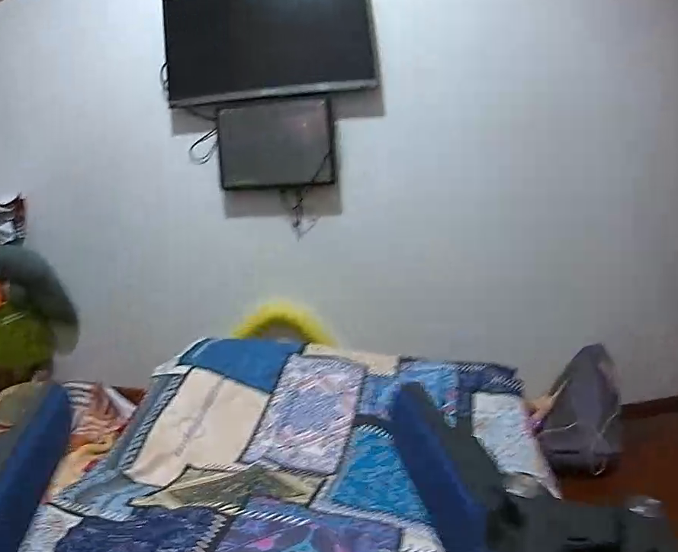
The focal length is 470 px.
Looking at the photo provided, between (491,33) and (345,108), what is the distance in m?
0.616

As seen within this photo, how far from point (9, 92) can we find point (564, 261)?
7.805 ft

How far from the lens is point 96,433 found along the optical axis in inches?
40.40

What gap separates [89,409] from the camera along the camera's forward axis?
1.078 meters

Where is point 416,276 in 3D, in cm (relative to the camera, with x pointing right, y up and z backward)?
(27.2, -0.3, -164.5)

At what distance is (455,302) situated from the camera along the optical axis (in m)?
1.655

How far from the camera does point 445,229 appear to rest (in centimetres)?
160.6

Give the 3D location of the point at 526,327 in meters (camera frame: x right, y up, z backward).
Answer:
(0.709, -0.189, -1.655)

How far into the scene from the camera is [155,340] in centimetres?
175.4

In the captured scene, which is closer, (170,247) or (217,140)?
(217,140)

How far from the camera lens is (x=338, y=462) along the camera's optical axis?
0.759m

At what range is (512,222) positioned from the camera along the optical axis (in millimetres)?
1585

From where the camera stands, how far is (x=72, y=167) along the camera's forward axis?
5.357 feet

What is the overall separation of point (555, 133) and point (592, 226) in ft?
1.163

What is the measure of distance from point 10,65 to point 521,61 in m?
2.106

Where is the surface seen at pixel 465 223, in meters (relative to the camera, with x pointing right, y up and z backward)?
(0.447, 0.177, -1.598)

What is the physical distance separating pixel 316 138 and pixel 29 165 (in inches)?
48.51

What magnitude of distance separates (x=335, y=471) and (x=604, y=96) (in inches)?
62.59

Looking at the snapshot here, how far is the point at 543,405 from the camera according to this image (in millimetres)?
1550

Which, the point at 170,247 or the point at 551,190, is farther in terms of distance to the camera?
the point at 170,247
